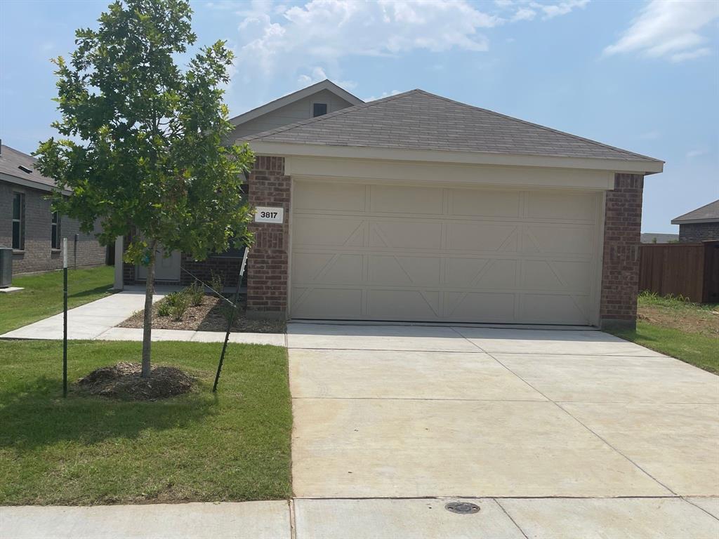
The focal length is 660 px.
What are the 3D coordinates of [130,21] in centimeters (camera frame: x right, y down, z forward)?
(-225, -243, 650)

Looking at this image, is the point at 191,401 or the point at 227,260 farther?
the point at 227,260

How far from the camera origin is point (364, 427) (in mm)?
6082

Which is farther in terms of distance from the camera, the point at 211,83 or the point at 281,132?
the point at 281,132

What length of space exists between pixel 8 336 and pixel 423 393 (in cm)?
593

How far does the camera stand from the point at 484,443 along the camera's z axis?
5.78 meters

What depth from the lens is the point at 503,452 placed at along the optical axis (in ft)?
18.2

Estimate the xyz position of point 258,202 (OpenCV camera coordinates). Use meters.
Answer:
(-1.74, -1.16, 11.44)

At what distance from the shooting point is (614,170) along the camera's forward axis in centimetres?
1196

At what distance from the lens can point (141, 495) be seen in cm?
436

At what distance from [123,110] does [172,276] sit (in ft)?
37.0

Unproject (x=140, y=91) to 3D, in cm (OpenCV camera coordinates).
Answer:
(-213, -173, 644)

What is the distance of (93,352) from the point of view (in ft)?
27.4

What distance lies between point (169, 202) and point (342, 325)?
588 cm

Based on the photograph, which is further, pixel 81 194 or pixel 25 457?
pixel 81 194

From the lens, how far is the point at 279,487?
457 centimetres

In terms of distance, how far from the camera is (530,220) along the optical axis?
1253 centimetres

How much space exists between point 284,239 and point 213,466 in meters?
6.94

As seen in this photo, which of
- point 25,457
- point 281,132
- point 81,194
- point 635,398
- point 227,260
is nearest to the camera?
point 25,457

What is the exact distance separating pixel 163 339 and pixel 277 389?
3358 mm

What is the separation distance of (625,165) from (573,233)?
155 centimetres

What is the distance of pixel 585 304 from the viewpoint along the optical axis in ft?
41.8

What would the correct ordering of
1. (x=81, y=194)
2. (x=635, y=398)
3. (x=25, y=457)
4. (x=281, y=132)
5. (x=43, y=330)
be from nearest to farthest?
1. (x=25, y=457)
2. (x=81, y=194)
3. (x=635, y=398)
4. (x=43, y=330)
5. (x=281, y=132)
